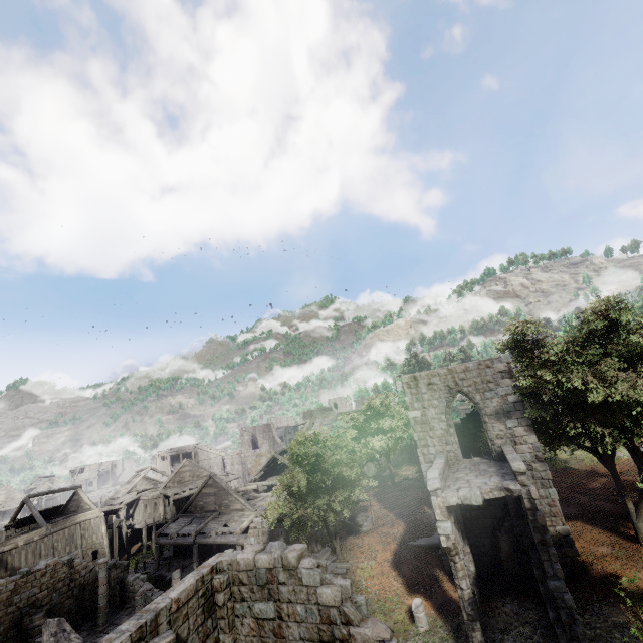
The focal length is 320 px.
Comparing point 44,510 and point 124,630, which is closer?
point 124,630

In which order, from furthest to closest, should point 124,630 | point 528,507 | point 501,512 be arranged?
point 501,512 > point 528,507 > point 124,630

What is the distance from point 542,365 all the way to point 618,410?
325cm

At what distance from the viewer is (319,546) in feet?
63.0

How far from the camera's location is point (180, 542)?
2548 cm

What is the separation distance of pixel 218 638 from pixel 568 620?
453 inches

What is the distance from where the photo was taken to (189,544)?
2498cm

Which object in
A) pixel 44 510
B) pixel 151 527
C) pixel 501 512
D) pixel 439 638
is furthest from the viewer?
pixel 151 527

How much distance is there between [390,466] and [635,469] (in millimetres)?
17579

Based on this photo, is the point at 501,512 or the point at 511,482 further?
the point at 501,512

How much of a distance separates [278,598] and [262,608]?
1.84 ft

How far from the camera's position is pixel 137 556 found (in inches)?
1432

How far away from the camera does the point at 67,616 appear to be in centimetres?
2155

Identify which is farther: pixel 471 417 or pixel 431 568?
pixel 471 417

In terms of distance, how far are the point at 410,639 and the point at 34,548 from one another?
3527 centimetres

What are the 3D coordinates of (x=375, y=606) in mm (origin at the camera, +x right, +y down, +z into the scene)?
(2633, 13954, 15750)

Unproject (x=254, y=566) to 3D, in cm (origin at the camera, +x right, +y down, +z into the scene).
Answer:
(-206, 753, 990)

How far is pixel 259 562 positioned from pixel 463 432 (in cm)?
1750

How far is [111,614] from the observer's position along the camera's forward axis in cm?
2270

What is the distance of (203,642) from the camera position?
9.05 meters

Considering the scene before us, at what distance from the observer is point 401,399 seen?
37.8 m

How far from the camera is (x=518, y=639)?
12.5 metres

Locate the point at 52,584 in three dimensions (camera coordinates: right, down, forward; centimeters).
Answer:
(-1780, 1740, 2130)
